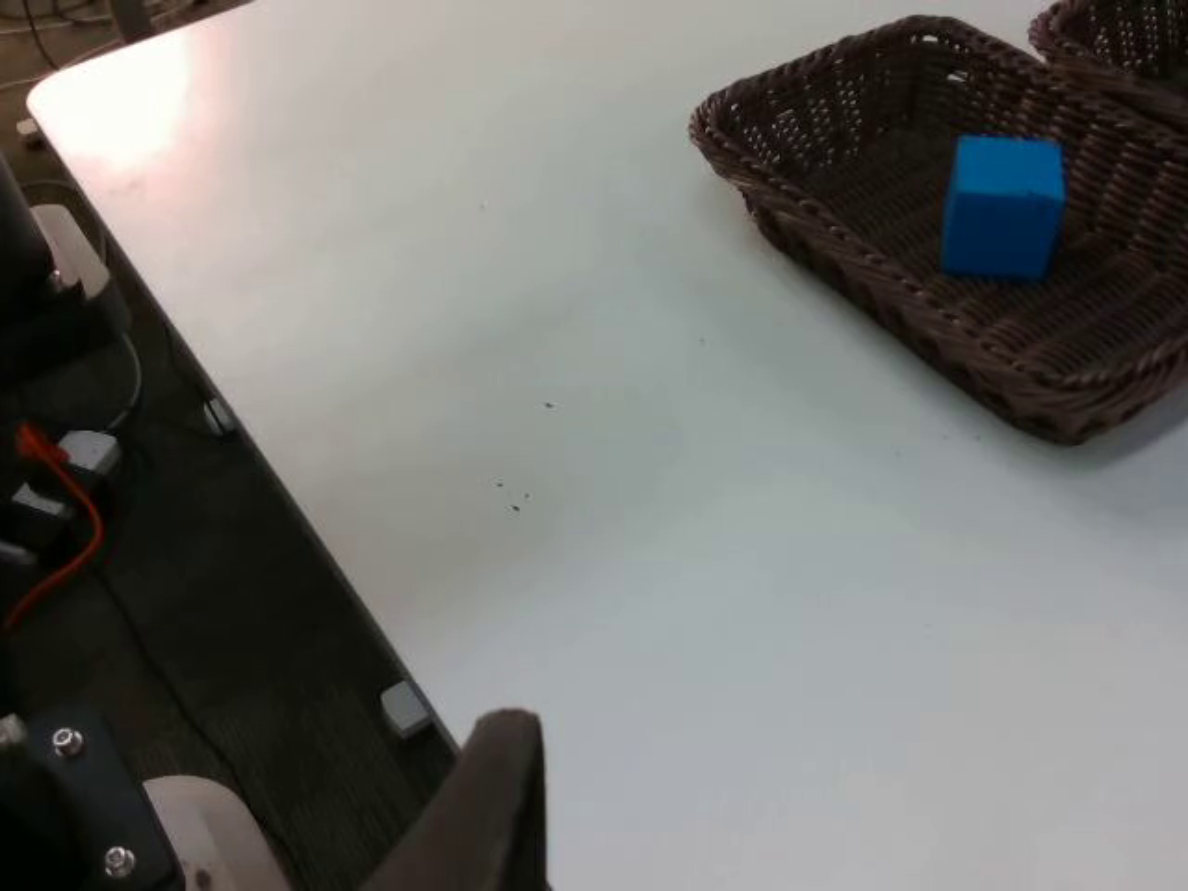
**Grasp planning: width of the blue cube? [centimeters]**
5.4 centimeters

